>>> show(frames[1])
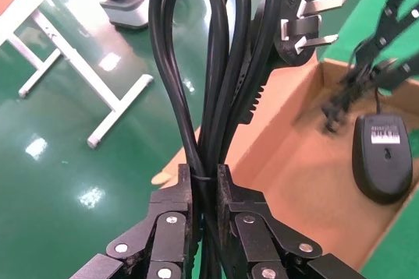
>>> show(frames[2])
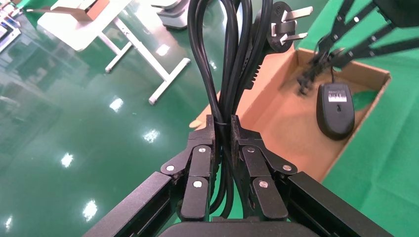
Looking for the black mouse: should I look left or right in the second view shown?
Right.

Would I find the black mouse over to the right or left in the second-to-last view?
Right.

